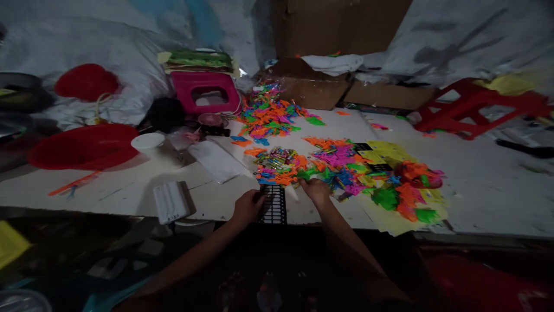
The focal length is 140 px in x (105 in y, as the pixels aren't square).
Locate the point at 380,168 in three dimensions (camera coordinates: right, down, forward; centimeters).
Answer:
(44.2, 6.6, 55.2)

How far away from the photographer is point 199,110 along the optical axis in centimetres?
65.5

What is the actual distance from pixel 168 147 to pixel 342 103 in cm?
99.0

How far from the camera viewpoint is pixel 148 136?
1.283 ft

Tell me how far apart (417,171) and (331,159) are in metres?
0.292

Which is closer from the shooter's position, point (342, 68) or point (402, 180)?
point (402, 180)

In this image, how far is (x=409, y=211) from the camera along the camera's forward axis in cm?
43.4

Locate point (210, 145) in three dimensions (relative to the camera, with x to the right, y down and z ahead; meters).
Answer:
(-0.257, -0.062, 0.584)

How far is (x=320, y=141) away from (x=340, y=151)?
0.109 metres

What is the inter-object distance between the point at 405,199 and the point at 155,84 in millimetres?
1157

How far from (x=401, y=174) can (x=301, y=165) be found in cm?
37.4

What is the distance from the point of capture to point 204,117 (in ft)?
2.126

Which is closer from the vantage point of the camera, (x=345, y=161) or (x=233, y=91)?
(x=345, y=161)

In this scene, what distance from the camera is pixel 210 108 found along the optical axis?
0.671 metres

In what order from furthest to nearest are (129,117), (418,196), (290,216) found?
(129,117), (418,196), (290,216)

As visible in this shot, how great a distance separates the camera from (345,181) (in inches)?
18.65

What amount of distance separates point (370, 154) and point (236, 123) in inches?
26.42

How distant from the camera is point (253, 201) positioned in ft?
1.178

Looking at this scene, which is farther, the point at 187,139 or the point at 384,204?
the point at 187,139

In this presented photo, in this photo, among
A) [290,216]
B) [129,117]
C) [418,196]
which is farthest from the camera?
[129,117]

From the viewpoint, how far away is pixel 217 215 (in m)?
0.402

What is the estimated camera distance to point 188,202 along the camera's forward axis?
1.386 feet

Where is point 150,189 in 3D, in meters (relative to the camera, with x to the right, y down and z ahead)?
(-0.387, 0.144, 0.441)
